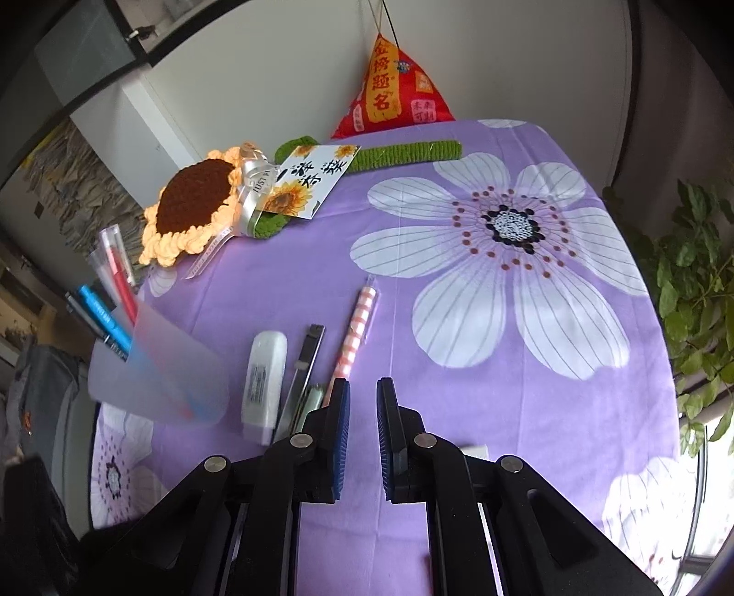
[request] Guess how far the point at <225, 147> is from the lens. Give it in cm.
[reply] 52.9 centimeters.
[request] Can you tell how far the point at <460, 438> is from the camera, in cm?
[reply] 13.8 centimeters.
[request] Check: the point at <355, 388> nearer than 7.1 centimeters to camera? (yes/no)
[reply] No.
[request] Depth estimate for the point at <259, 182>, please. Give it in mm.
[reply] 242 millimeters.
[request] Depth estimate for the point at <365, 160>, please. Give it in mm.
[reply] 266 millimeters.
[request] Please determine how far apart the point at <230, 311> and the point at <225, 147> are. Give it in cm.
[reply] 53.3 centimeters.
